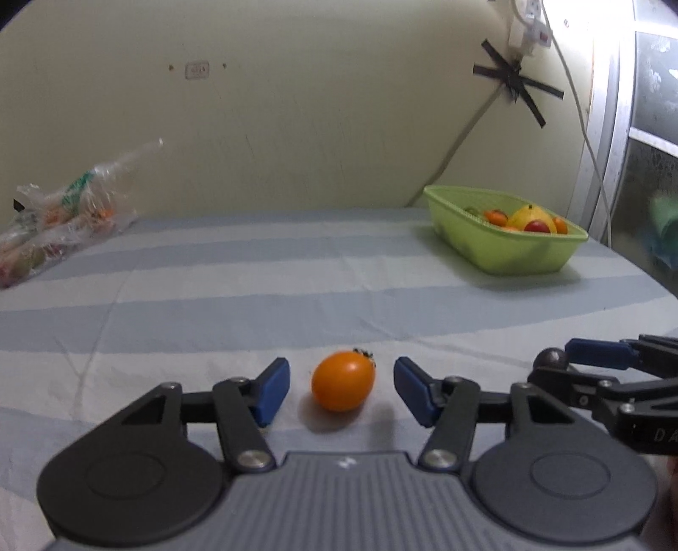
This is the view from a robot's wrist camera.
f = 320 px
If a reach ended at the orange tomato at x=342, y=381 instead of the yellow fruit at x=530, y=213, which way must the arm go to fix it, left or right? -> Right
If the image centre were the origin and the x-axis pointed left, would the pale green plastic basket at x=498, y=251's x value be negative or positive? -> Negative
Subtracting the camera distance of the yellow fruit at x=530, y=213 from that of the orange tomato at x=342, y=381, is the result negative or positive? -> Negative
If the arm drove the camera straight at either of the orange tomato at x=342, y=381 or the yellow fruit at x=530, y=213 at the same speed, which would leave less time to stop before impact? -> The orange tomato
